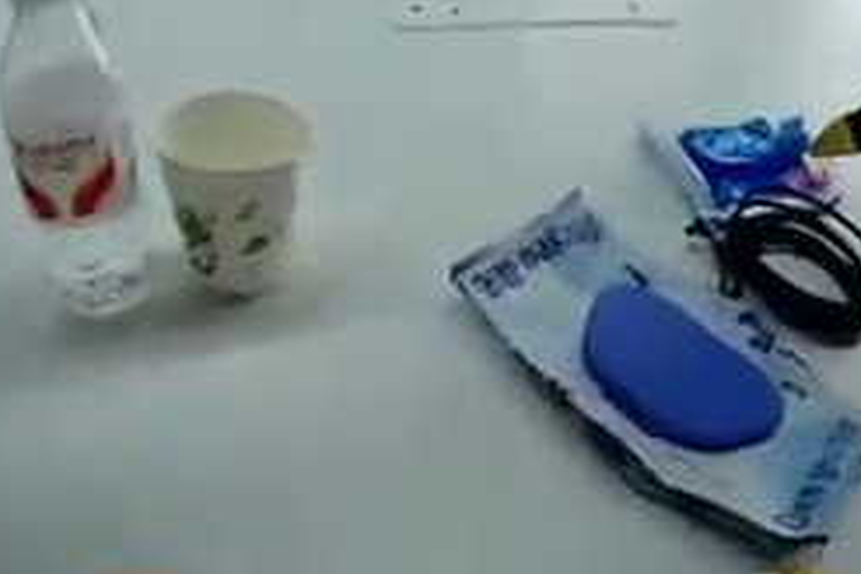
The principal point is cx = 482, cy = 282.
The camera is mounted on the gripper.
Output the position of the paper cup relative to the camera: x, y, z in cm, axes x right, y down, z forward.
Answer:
(-11.4, -5.7, 32.8)
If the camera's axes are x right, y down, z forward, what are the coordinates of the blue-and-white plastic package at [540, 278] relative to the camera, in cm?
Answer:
(3.0, 0.5, 37.4)
